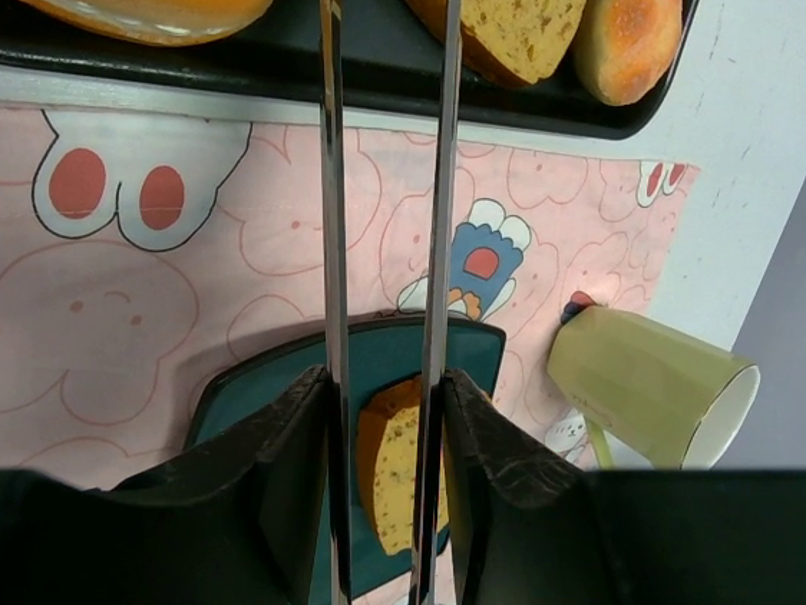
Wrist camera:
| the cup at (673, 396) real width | 8 cm |
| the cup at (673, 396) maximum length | 13 cm |
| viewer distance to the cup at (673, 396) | 31 cm |
